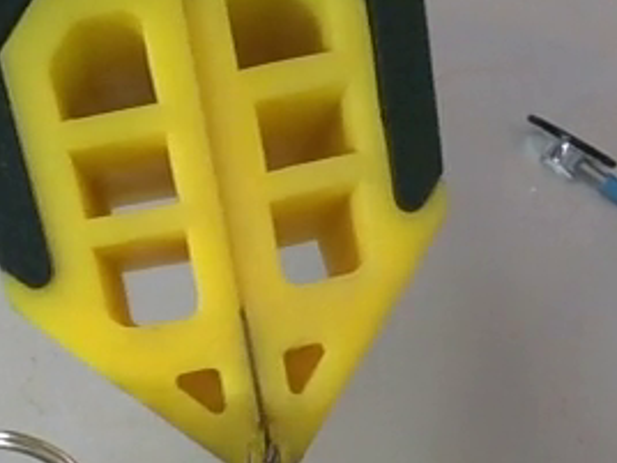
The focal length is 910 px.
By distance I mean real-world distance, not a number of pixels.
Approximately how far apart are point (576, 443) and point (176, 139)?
0.279 metres

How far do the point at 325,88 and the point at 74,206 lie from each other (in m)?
0.030

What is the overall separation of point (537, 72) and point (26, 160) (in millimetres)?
425

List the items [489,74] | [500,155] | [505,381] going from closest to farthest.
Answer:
[505,381]
[500,155]
[489,74]

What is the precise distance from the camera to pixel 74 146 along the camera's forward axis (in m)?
0.094

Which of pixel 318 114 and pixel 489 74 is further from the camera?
pixel 489 74

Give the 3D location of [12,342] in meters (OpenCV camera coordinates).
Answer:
(-0.099, 0.037, 0.295)

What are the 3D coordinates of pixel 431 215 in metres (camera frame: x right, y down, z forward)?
(0.014, -0.002, 0.104)

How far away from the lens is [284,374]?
0.103m

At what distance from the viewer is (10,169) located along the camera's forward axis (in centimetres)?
9.5

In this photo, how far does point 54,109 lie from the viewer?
9.4cm

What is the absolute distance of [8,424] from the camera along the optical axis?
0.276 m

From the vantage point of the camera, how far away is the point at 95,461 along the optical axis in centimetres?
27.6

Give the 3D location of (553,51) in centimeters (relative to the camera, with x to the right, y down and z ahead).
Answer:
(13.2, -9.8, 50.3)

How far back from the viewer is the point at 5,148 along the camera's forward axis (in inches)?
3.71

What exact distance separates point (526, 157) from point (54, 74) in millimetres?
365

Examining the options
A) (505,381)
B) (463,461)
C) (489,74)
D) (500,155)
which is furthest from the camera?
(489,74)

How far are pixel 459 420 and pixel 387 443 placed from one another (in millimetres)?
31

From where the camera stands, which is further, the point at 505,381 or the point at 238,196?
the point at 505,381

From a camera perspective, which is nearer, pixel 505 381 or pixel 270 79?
pixel 270 79

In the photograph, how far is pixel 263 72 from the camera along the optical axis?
97 millimetres

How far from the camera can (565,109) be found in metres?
0.470
